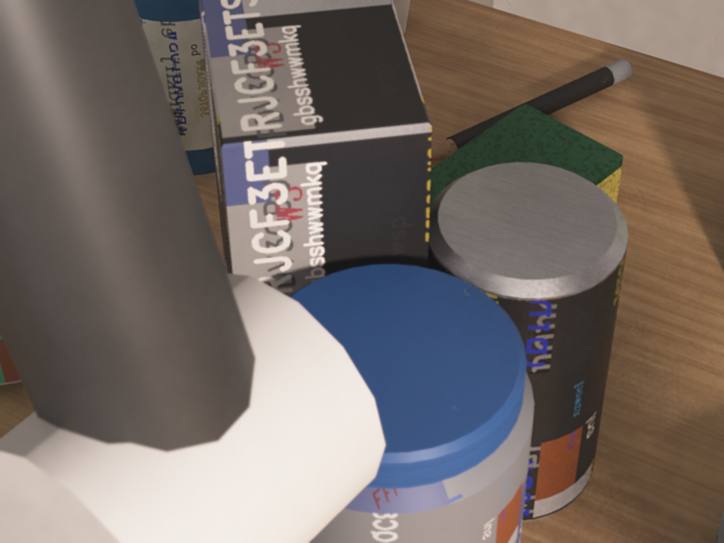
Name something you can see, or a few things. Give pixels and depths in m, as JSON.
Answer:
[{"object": "pen", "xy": [545, 102], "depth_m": 0.720}]

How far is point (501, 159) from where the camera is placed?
0.659 m

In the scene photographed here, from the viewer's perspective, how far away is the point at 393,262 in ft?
1.571

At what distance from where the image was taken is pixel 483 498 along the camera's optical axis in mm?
432

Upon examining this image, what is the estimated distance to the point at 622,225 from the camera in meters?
0.490

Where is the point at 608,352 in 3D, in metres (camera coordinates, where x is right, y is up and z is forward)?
(0.084, -0.028, 0.512)

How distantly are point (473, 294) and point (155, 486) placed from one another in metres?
0.161

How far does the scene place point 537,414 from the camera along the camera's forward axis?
50.6 centimetres

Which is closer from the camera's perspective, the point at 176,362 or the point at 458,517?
the point at 176,362

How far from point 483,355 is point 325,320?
0.049 meters

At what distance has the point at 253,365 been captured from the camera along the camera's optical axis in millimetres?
342

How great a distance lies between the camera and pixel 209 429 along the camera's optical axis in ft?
1.079

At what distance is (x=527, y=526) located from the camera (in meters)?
0.550

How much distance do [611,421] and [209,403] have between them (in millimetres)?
291

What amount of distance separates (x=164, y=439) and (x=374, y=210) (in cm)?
15.6

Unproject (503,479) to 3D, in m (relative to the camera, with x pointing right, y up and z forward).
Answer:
(0.041, -0.060, 0.434)

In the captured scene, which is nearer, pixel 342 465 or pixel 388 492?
pixel 342 465

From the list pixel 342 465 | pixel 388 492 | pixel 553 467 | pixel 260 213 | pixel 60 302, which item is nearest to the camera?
pixel 60 302
